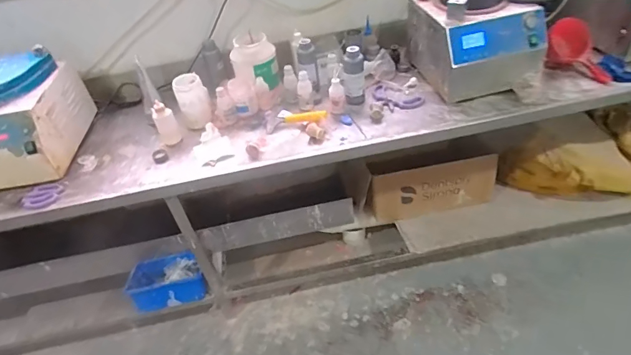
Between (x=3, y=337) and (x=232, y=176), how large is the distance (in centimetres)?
115.0

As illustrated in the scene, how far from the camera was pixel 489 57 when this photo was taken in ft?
4.25

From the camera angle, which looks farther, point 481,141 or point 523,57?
point 481,141

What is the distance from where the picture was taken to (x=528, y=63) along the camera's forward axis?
1314 mm

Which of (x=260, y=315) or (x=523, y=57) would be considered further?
(x=260, y=315)

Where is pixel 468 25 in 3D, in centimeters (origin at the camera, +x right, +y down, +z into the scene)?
(47.4, -47.0, 129.4)

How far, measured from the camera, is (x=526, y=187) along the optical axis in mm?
1646

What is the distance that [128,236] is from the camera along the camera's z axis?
1.78 meters

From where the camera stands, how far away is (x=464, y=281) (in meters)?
1.63

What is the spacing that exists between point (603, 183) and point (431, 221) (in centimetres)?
68.3

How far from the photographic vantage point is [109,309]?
5.496 feet

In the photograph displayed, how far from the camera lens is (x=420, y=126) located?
4.219 ft

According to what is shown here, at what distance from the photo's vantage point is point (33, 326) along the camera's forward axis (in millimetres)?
1630

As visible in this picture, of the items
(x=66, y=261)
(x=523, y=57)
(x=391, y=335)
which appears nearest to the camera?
(x=523, y=57)

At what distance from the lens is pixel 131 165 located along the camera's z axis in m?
1.31

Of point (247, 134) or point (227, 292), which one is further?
point (227, 292)

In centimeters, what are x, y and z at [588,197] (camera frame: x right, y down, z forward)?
(108.2, 8.0, 165.7)

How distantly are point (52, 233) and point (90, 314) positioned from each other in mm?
356

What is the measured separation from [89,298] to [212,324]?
0.50 metres

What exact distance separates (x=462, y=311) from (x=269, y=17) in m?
1.33

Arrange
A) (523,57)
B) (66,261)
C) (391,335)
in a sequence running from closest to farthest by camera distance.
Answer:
(523,57) → (391,335) → (66,261)

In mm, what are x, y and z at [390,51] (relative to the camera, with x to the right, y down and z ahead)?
(280, -471, 1560)

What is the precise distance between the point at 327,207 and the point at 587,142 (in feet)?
3.35
